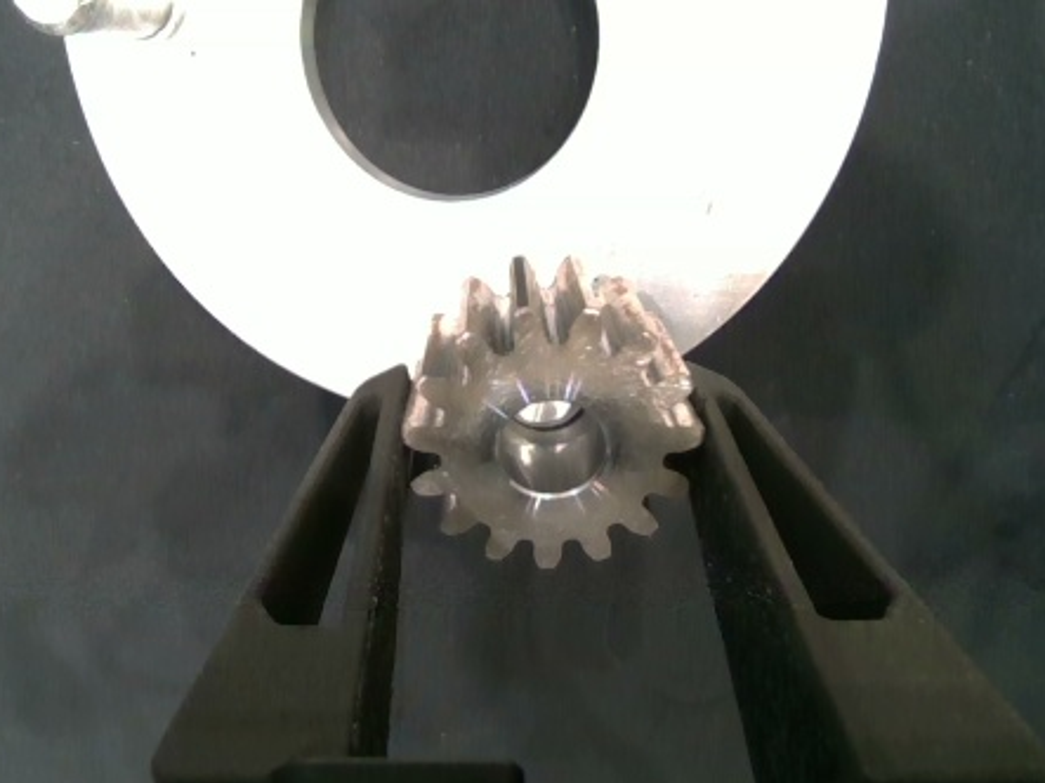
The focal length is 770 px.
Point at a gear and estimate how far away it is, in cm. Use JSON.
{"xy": [548, 442], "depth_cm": 10.7}
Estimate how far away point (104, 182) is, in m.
0.152
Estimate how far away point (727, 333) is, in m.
0.148
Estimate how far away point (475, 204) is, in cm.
13.9
